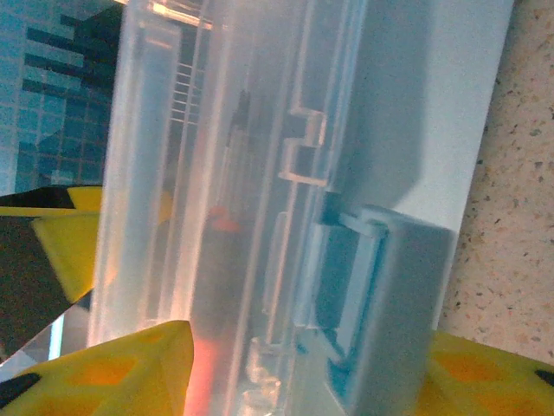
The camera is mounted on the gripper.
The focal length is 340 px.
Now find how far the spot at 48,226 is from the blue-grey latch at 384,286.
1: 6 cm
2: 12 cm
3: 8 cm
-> 2
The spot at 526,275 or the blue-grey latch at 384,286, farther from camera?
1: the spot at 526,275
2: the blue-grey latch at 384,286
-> 1
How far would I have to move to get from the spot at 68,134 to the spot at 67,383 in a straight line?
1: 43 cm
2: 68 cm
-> 2
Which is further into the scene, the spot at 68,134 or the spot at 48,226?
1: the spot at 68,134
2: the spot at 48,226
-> 1
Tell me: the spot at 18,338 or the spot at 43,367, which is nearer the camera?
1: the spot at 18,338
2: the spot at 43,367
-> 2
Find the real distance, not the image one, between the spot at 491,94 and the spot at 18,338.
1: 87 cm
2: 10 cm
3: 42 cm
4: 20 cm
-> 4
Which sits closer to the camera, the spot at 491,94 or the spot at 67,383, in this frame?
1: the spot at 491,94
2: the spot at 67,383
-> 2
